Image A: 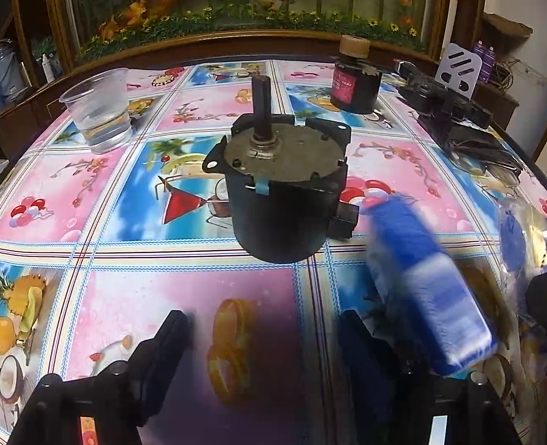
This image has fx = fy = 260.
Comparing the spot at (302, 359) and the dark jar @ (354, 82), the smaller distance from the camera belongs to the spot at (302, 359).
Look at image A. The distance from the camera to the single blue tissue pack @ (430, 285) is 8.1 cm.
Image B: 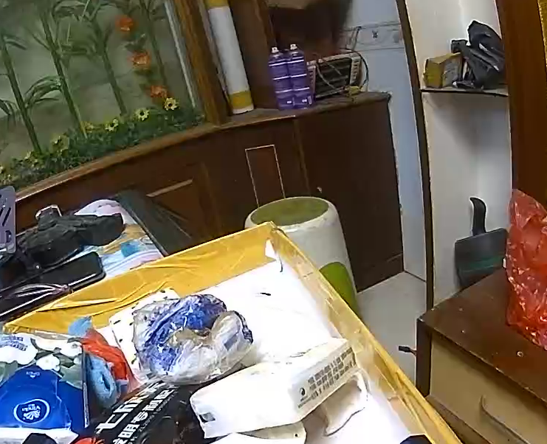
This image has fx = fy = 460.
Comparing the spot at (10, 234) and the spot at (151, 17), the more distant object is the spot at (151, 17).
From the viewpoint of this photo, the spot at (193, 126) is 153.5 cm away.
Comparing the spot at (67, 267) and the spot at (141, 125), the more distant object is the spot at (141, 125).
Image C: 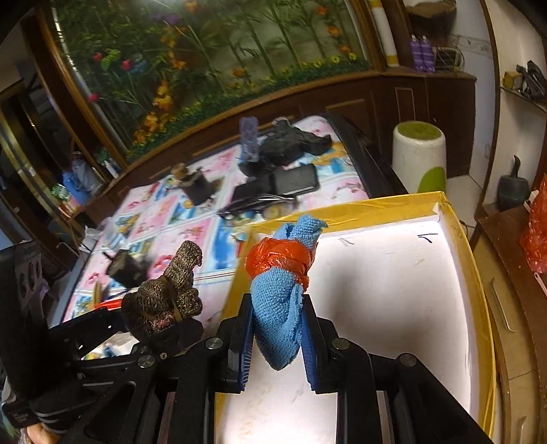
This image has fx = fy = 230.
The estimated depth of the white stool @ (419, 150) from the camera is 82.1 cm.
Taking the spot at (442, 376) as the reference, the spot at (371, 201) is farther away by 11.9 cm.
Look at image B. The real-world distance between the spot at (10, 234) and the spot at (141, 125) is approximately 105.0 cm.
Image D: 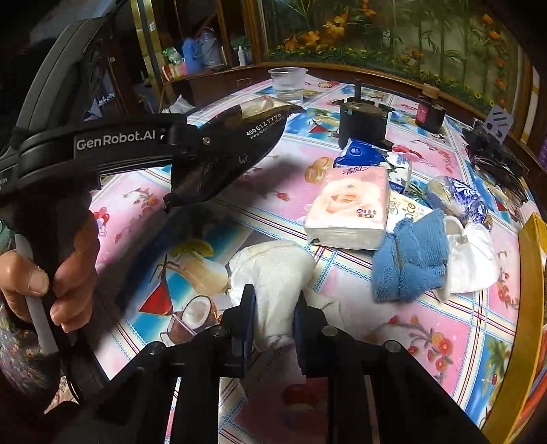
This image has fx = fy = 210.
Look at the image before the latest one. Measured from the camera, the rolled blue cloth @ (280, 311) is 10.2 cm away.
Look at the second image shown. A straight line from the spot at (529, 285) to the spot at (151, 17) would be 139.1 cm long.
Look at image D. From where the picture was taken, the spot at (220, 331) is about 7.9 cm away.
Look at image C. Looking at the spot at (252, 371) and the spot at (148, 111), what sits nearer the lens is the spot at (252, 371).
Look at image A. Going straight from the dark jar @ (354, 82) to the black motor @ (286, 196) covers 22.9 cm.
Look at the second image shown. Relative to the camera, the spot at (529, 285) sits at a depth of 83.3 cm.
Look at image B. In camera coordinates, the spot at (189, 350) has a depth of 18.8 cm.
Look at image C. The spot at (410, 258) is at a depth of 20.0 cm.
